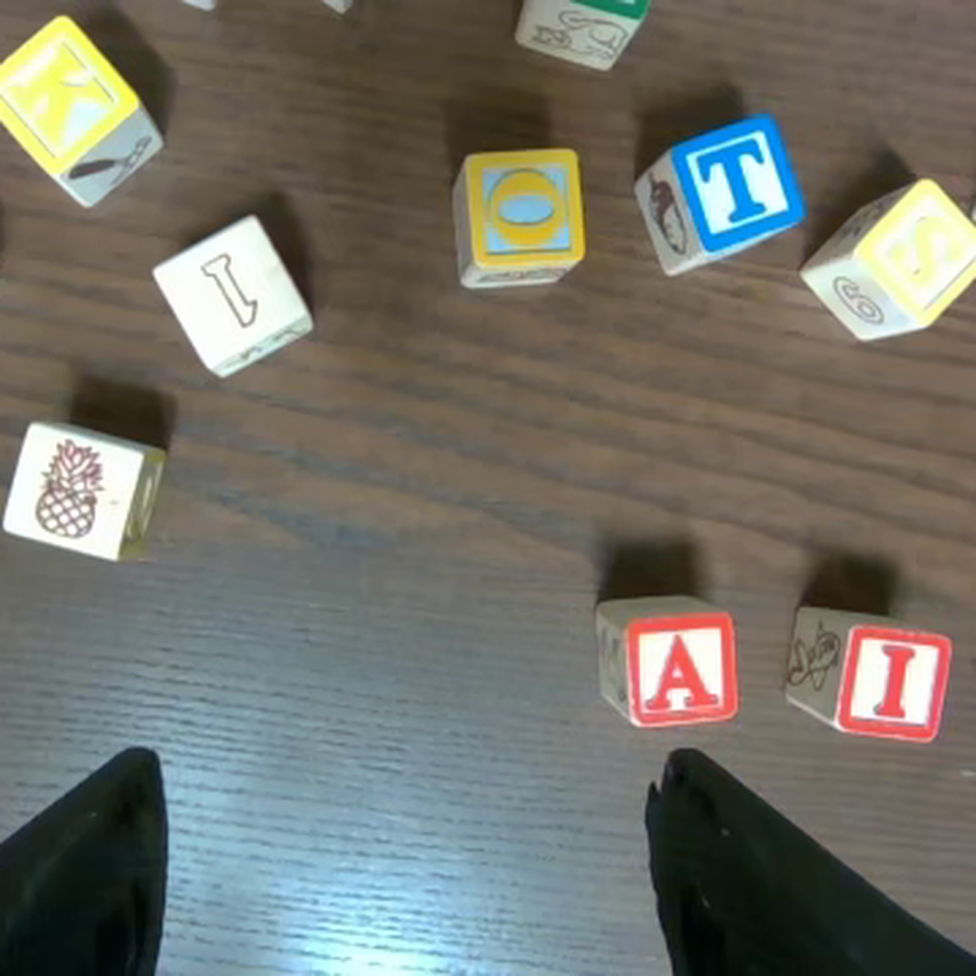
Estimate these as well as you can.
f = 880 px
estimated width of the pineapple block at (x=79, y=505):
3.5 cm.
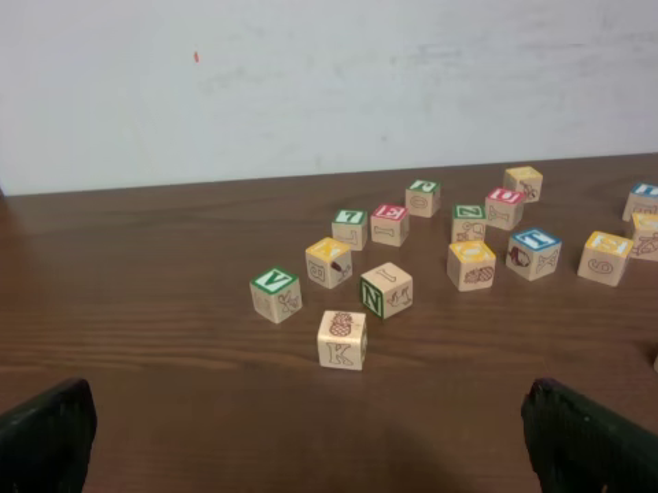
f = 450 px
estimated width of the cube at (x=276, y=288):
4.5 cm.
